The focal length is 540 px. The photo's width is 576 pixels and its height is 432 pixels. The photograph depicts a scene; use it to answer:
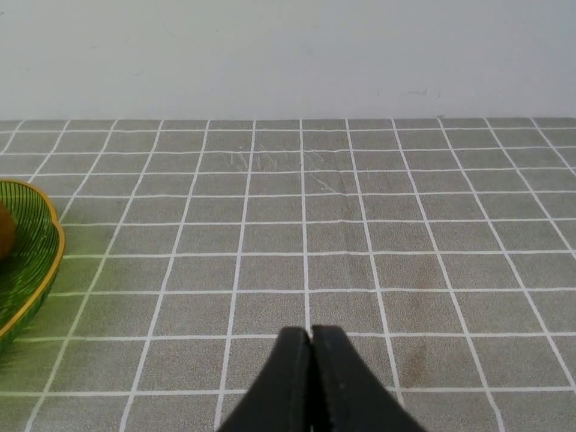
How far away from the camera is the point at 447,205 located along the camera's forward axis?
46.4 cm

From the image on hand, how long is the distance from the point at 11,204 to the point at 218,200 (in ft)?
0.516

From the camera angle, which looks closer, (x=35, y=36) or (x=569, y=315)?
(x=569, y=315)

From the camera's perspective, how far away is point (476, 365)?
32.6 cm

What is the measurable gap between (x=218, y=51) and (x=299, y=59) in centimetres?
8.2

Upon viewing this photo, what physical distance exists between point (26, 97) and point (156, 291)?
321mm

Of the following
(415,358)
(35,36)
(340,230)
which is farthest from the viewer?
(35,36)

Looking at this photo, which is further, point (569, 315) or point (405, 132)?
point (405, 132)

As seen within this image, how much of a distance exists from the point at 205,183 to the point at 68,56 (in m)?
0.201

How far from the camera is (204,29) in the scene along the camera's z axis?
1.756 feet

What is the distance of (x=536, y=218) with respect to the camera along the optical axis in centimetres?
44.9

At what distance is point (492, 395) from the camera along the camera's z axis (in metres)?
0.308

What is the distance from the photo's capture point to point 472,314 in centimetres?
36.0

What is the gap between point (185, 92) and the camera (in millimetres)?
575

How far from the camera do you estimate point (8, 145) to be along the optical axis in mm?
545

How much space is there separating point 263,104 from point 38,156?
0.229 meters

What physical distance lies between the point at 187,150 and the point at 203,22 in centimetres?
12.3

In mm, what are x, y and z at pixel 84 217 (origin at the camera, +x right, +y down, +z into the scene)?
(-167, 1, 451)

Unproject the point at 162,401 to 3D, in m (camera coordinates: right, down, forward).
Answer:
(-0.070, 0.104, 0.306)

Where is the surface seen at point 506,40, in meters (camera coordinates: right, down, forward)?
(0.217, -0.174, 0.545)

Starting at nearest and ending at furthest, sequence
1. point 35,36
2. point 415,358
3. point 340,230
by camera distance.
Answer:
1. point 415,358
2. point 340,230
3. point 35,36

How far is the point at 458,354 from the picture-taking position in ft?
1.091

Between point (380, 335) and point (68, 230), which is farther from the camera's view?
point (68, 230)
